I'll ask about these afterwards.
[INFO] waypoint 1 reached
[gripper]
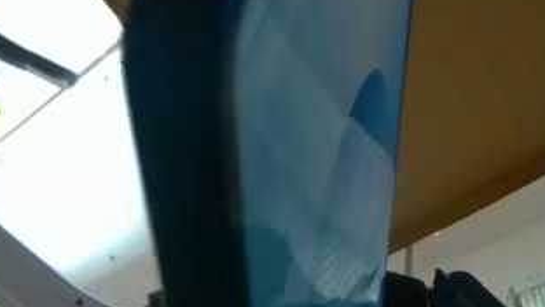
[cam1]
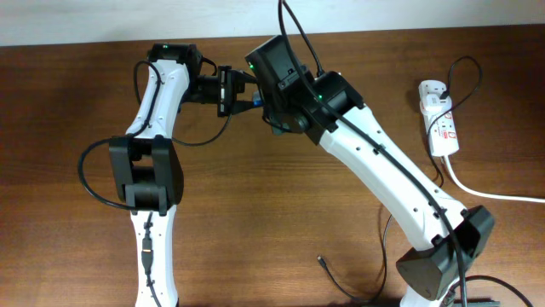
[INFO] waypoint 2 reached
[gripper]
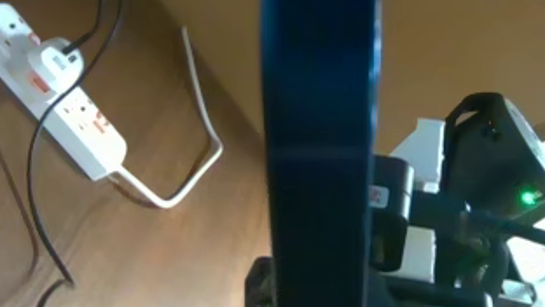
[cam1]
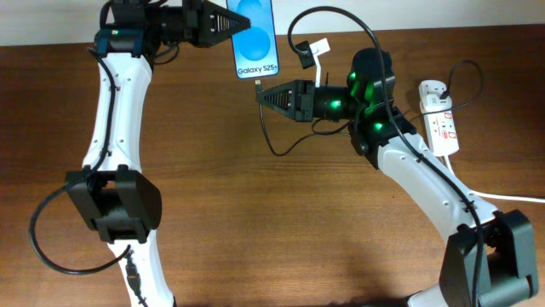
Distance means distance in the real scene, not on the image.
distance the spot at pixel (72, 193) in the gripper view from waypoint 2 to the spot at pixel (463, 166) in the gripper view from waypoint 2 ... 45.5 cm.
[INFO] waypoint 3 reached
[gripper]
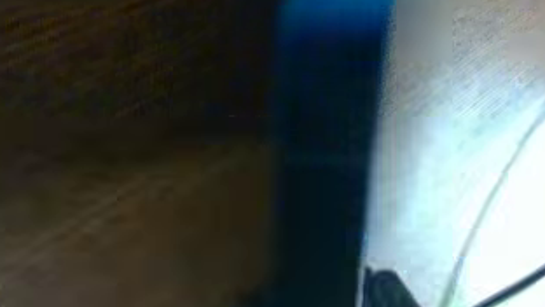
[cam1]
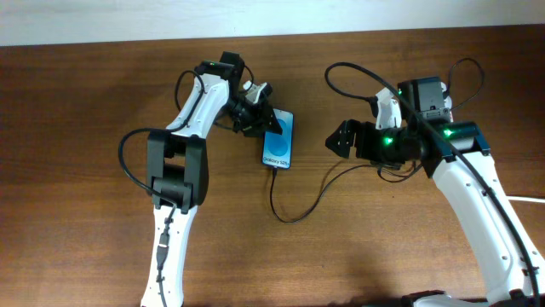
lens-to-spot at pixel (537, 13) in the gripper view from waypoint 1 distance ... 81.4 cm.
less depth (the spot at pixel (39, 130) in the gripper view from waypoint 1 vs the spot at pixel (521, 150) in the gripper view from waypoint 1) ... The spot at pixel (521, 150) in the gripper view from waypoint 1.
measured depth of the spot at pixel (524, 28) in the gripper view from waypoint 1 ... 83.1 cm.
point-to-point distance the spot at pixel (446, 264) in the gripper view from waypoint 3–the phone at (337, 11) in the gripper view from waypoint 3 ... 20.5 cm.
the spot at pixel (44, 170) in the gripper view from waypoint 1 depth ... 274.6 cm.
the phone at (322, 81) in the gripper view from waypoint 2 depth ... 5.1 cm.
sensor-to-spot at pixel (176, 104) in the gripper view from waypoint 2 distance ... 86.5 cm.
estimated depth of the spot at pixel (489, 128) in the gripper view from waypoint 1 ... 92.8 cm.
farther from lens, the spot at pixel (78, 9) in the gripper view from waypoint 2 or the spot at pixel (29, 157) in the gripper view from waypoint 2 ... The spot at pixel (78, 9) in the gripper view from waypoint 2.
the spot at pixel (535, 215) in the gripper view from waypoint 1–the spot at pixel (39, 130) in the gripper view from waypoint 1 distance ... 226.6 cm.
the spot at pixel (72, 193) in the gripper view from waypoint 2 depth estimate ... 61.4 cm.
